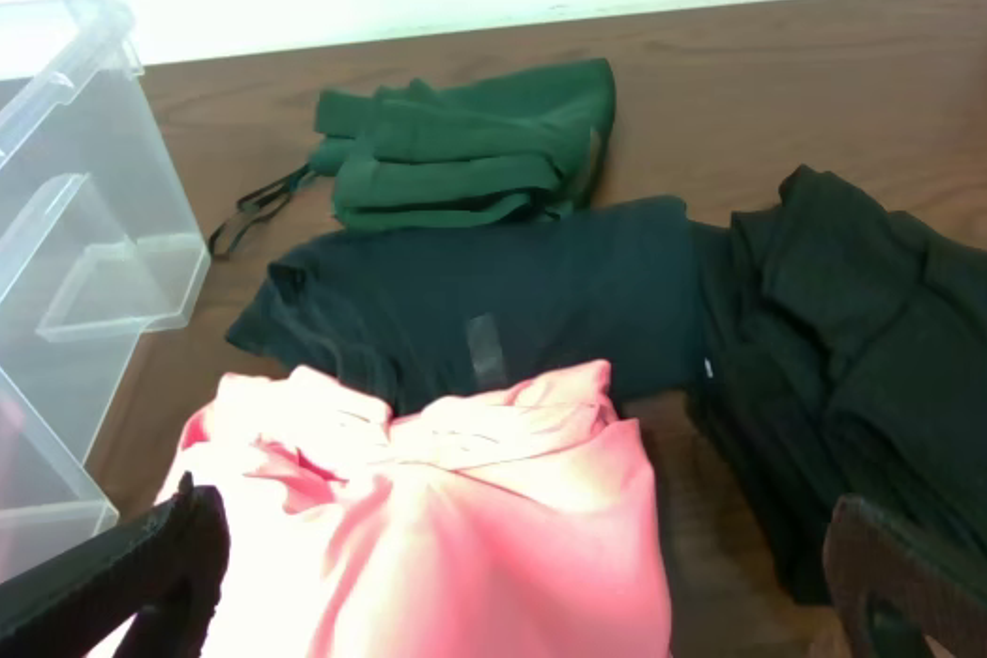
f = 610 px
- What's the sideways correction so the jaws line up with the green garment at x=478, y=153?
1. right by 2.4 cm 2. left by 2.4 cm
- 2
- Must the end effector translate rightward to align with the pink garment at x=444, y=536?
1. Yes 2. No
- 2
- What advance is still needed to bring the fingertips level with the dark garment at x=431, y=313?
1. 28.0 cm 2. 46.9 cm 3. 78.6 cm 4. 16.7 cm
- 4
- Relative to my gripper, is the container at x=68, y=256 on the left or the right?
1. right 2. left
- 2
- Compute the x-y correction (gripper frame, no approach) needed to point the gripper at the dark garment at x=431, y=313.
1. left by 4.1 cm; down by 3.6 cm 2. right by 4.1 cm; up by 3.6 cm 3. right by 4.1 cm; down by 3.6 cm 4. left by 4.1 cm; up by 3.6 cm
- 1
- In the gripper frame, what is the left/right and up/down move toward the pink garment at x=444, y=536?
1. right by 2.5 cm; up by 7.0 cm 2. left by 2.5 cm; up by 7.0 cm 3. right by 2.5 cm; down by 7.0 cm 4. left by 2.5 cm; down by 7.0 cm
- 4
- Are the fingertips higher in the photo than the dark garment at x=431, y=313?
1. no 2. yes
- 1
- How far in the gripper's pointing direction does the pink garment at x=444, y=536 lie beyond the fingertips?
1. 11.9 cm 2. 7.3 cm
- 2
